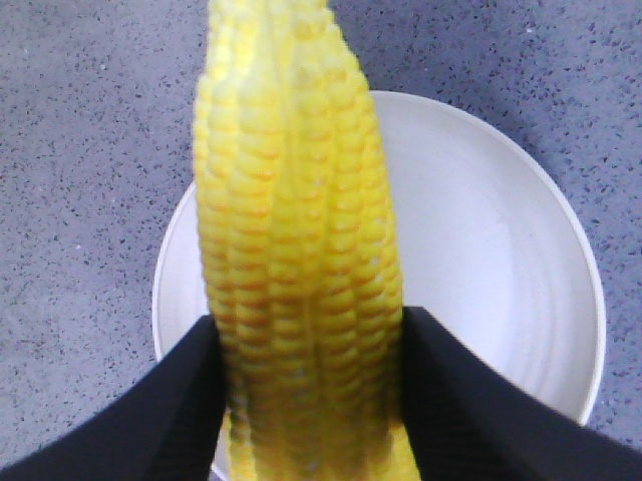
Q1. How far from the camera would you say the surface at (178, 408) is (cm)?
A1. 7.9 cm

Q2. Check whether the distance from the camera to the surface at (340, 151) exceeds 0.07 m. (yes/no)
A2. yes

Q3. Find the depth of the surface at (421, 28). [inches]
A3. 9.3 in

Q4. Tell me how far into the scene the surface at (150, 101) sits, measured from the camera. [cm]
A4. 27.0 cm

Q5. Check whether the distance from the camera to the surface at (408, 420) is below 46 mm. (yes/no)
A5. no

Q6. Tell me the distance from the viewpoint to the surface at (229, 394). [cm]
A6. 10.6 cm

